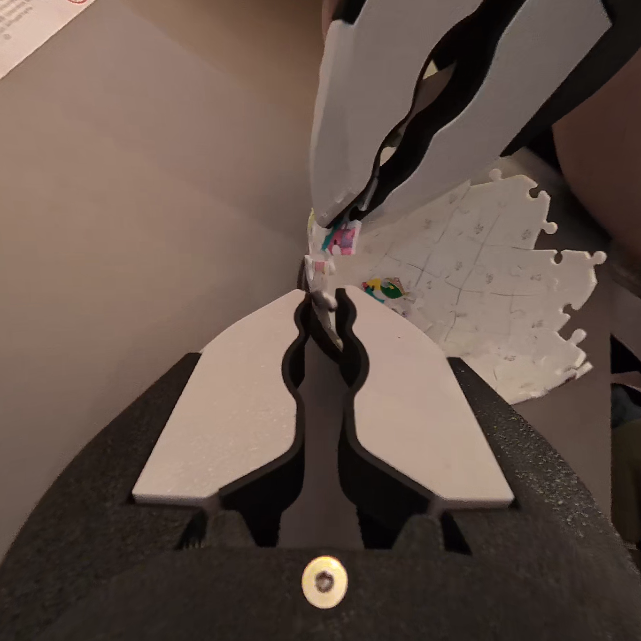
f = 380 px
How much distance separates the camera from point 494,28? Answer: about 9.6 centimetres
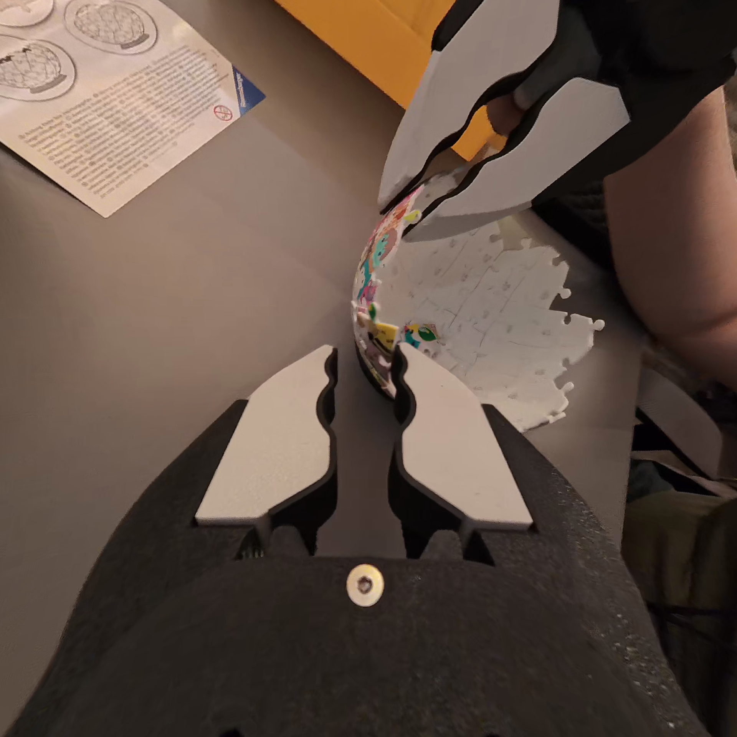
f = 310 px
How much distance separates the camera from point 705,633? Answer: about 25.6 centimetres
